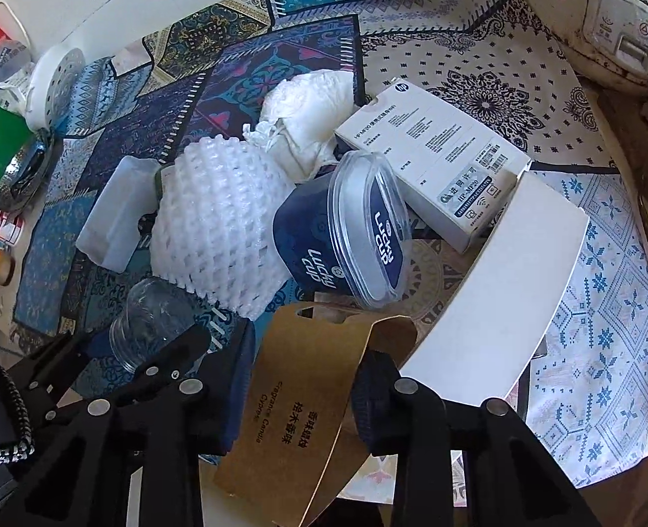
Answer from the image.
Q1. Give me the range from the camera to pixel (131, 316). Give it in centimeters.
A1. 15.3

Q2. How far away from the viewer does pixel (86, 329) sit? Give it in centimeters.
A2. 23.4

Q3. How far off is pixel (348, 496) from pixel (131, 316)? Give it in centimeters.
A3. 16.6

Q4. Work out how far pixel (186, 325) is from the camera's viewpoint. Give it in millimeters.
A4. 174

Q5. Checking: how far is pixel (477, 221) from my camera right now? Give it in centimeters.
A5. 14.8

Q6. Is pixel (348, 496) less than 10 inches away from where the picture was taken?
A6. Yes.

